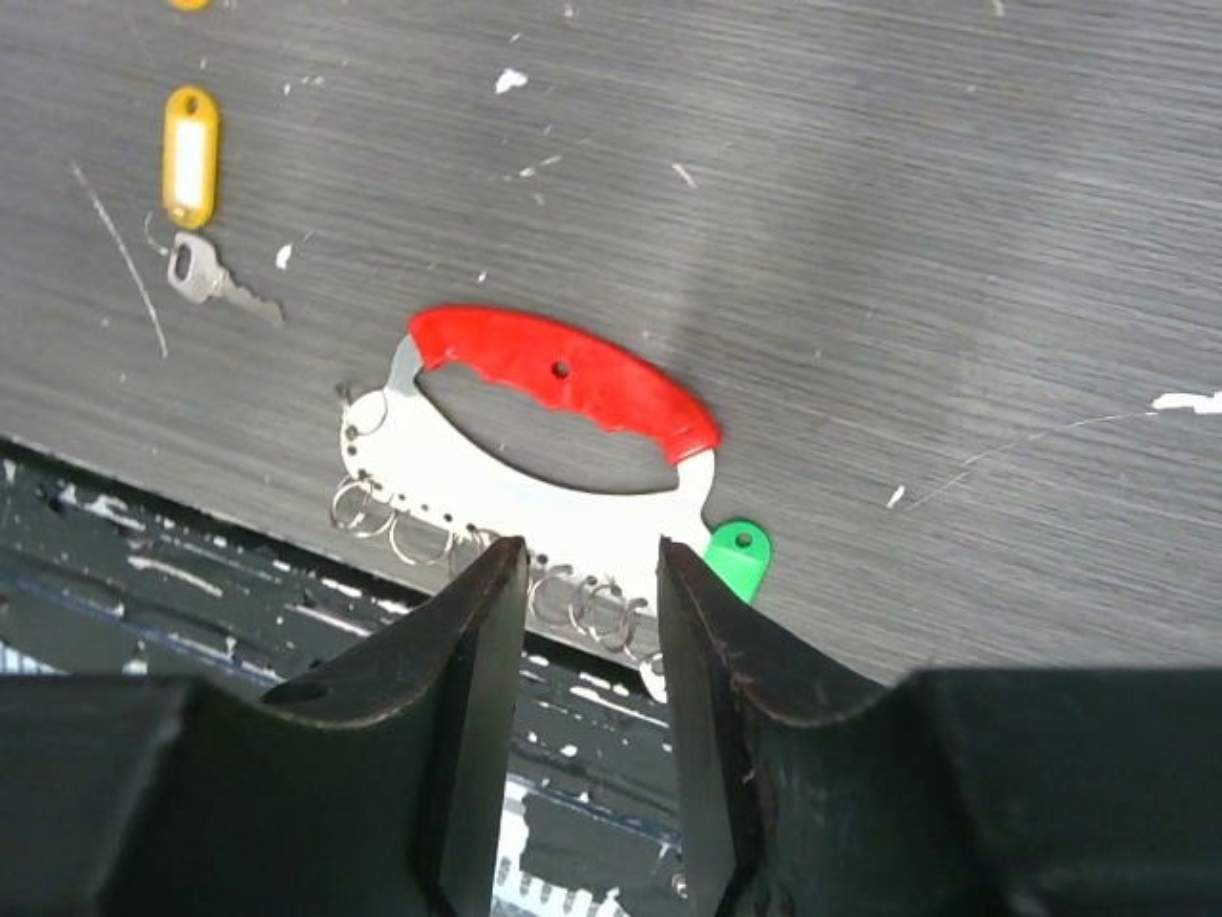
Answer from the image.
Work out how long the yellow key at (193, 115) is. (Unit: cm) about 4.9 centimetres
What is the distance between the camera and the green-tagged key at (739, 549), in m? about 0.261 metres
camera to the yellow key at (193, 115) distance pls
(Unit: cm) about 26.8 centimetres
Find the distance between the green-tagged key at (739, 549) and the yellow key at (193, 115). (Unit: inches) about 9.8 inches
